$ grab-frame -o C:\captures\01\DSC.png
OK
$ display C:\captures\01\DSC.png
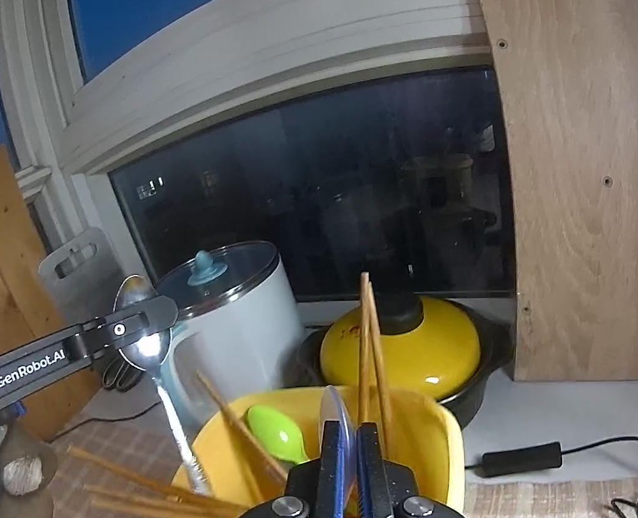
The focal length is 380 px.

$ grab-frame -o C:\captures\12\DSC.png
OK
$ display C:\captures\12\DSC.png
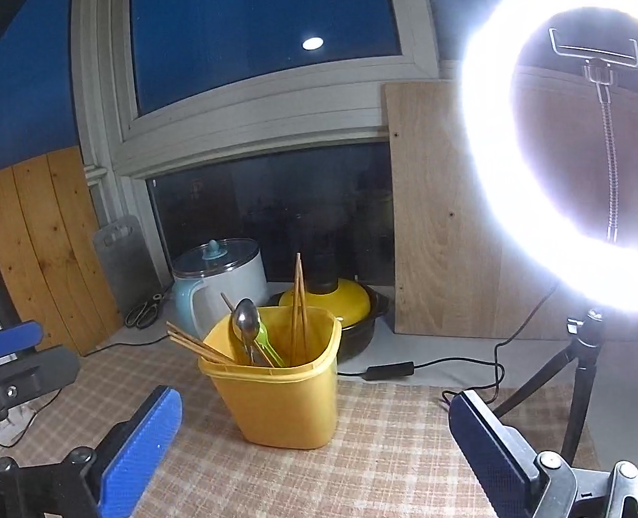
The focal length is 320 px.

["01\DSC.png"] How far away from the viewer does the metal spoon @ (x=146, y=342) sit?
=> 18.7 cm
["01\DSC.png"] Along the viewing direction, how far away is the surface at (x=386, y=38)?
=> 31.5 cm
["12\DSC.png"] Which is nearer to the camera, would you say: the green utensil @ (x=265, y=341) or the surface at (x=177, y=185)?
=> the green utensil @ (x=265, y=341)
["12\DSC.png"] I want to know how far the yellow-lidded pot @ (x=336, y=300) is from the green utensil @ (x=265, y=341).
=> 13.9 cm
